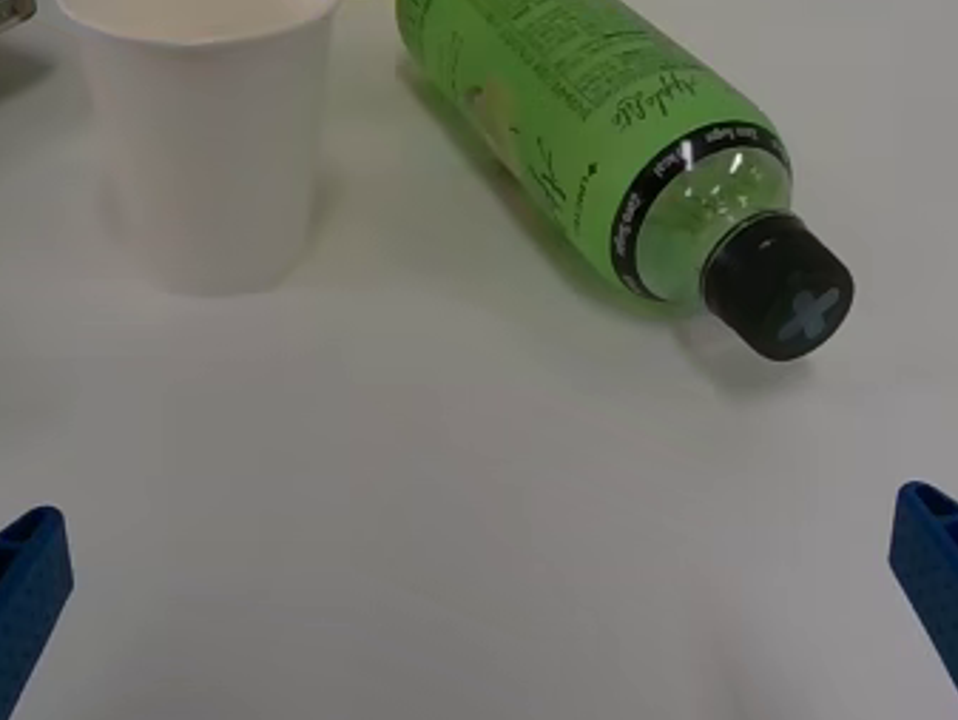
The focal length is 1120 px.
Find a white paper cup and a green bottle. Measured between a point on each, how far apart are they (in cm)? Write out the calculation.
White paper cup: pixel (208, 92), depth ≈ 26.6 cm
Green bottle: pixel (643, 160), depth ≈ 28.5 cm
Gap across the image ≈ 10.7 cm
Depth gap = 28.5 - 26.6 = 1.9 cm
Total distance = sqrt(gap across the image^2 + depth gap^2) = sqrt(10.7^2 + 1.9^2) = 10.9 cm
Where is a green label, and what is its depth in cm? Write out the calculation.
Location: (564, 83)
Opposite edges: (496, 155), (642, 20)
Apparent span = sqrt((642 - 496)^2 + (155 - 20)^2) = 199 px
Physical span ≈ 6.0 cm
Distance = focal length * physical span / apparent span = 1120 * 6.0 / 199 = 33.8 cm
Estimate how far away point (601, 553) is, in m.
0.245
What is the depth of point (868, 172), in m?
0.396
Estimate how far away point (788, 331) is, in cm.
26.6
